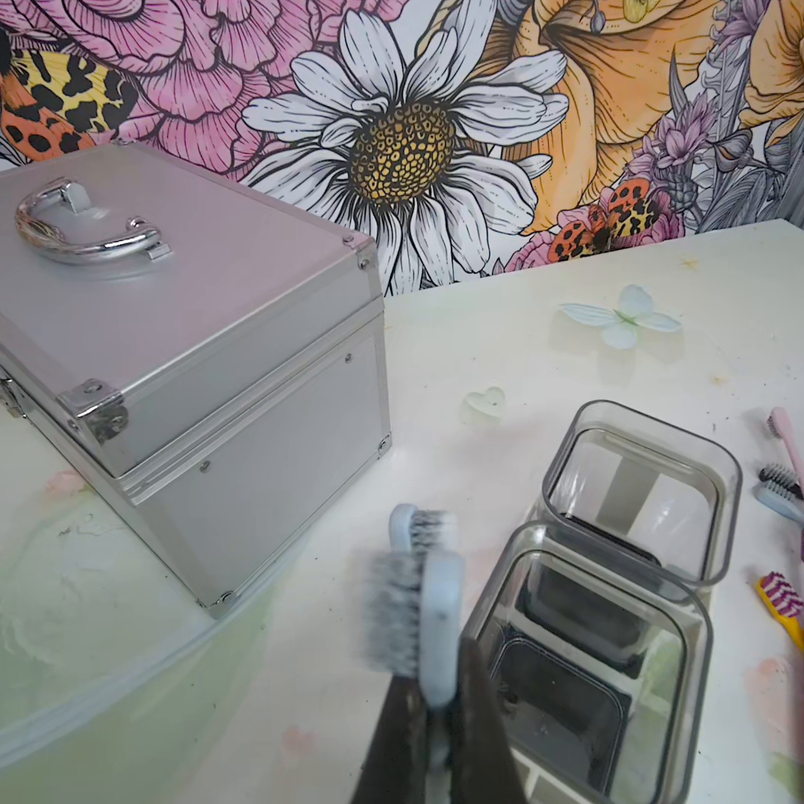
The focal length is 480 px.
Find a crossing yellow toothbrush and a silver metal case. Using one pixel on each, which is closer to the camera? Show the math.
Crossing yellow toothbrush: pixel (783, 602), depth ~ 27.6 cm
Silver metal case: pixel (168, 315), depth ~ 20.7 cm
Comparison: 20.7 < 27.6
Closer: silver metal case
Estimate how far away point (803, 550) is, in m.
0.30
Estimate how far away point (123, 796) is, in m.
0.22
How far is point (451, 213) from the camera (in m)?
0.50
